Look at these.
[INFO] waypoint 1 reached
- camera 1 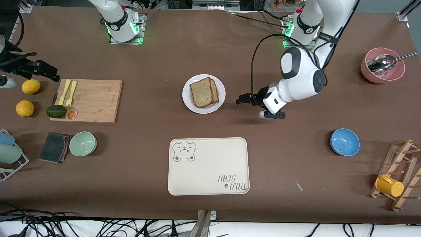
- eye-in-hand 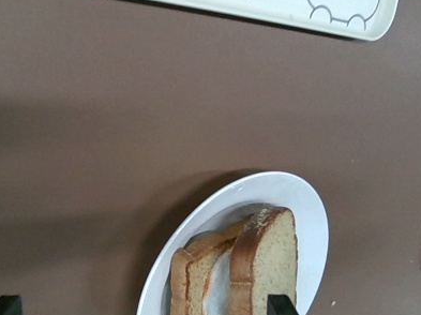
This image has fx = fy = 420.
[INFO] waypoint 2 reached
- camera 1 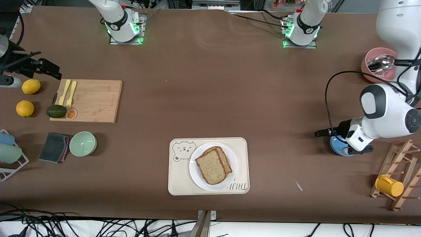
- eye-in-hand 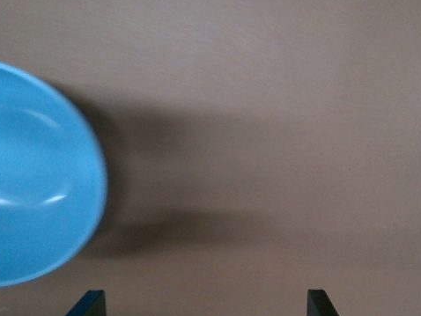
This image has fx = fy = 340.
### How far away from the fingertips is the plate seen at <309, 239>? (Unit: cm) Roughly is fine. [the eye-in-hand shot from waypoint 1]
30 cm

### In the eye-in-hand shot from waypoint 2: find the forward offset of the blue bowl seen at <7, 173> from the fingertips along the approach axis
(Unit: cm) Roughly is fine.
6 cm

